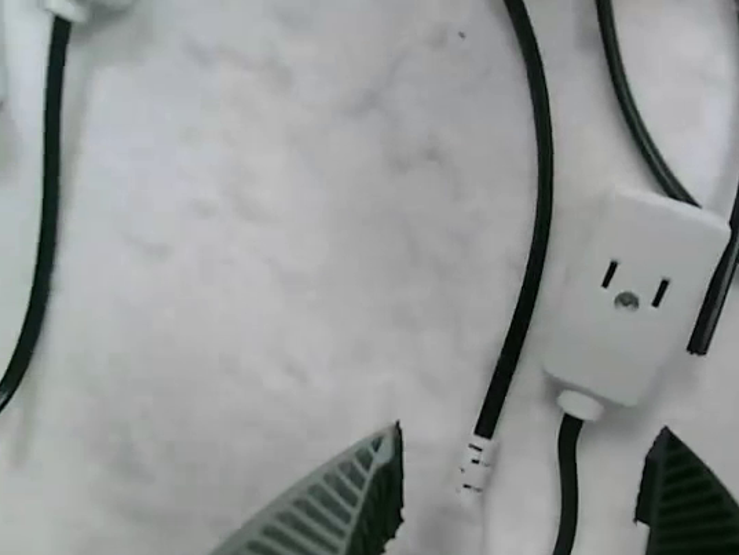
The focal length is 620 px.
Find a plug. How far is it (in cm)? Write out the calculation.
Position in the image: (636, 285)
Endpoints: (579, 418), (670, 200)
Apparent size = √((670 - 579)² + (418 - 200)²) = 236 px
Actual size ≈ 5.6 cm
Depth = focal length × actual size / apparent size = 620 × 5.6 / 236 = 14.7 cm
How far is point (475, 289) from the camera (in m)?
0.16
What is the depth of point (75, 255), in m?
0.17
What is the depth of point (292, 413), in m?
0.17
